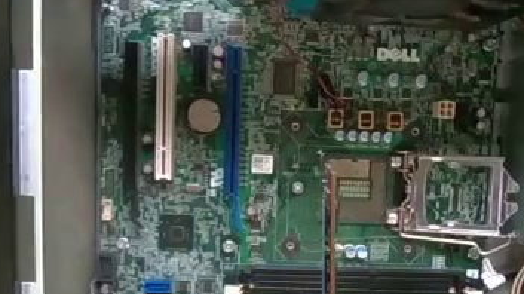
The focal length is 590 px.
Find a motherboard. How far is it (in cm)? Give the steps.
Pixel: (235, 97)
Edges: (100, 169), (492, 176)
Apparent size = √((492 - 100)² + (176 - 169)²) = 392 px
True size ≈ 24.2 cm
Depth = focal length × true size / apparent size = 590 × 24.2 / 392 = 36.4 cm
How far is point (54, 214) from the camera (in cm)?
29.7
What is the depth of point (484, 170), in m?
0.369
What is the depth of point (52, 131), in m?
0.292
